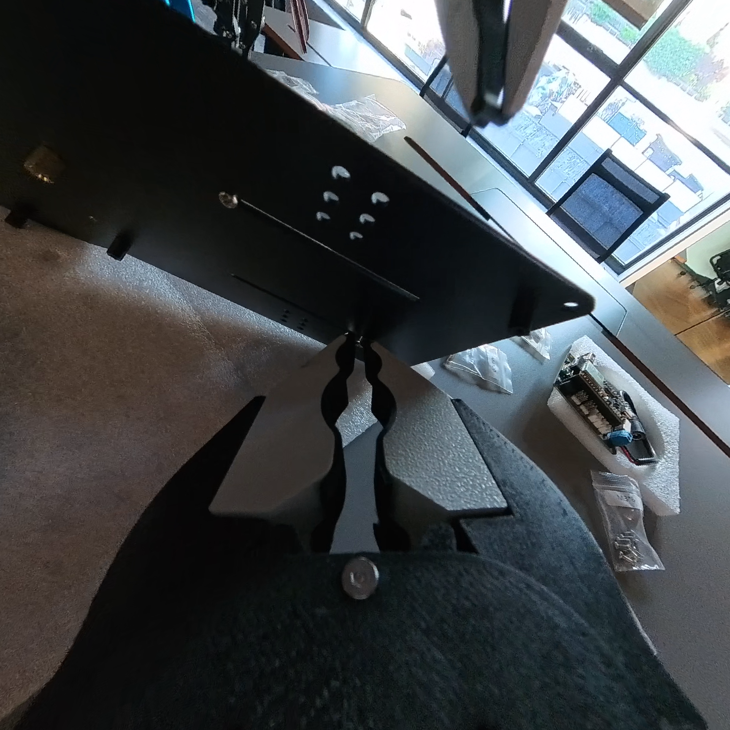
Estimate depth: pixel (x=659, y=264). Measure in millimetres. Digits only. 2252
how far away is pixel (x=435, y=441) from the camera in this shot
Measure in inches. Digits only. 3.2
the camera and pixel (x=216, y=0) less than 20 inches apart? Yep.
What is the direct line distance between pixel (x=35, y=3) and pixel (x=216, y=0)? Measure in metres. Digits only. 0.341
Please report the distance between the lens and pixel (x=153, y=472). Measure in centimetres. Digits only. 12.3
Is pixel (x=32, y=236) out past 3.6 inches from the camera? Yep.
